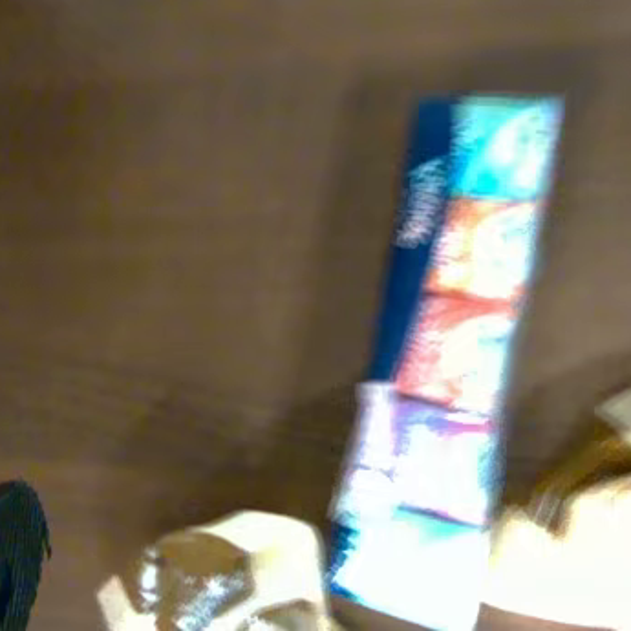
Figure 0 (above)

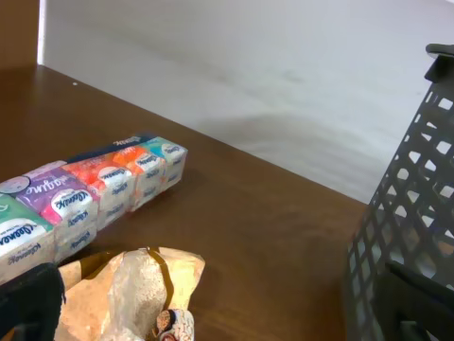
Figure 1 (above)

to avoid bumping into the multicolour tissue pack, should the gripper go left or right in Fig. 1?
Right
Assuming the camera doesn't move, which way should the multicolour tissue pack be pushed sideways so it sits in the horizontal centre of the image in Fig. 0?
Left
